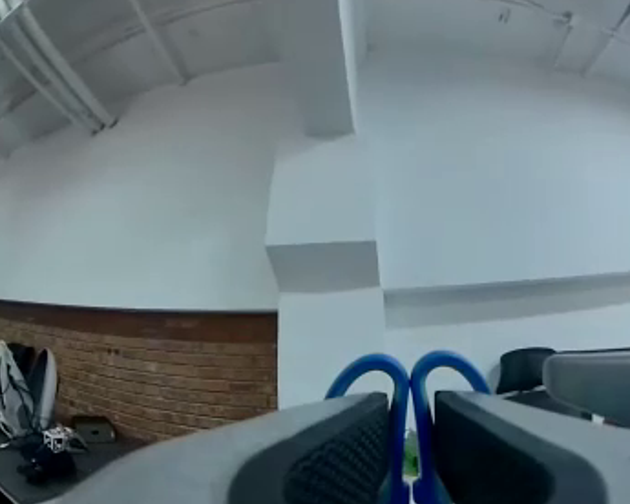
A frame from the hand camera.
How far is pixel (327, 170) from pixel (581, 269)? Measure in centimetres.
121.4

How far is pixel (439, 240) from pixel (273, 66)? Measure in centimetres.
167.1

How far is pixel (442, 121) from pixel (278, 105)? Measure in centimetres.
97.1

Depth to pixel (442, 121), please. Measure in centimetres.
128.1

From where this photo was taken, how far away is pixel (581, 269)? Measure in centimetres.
83.7

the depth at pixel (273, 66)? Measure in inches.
70.9

